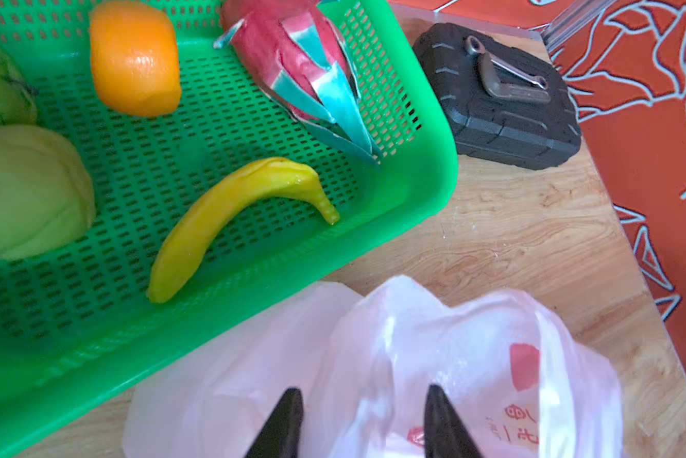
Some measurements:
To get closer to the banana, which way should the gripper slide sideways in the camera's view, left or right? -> left
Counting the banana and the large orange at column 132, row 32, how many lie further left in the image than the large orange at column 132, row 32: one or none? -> none
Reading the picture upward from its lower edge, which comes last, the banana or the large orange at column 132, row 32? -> the large orange
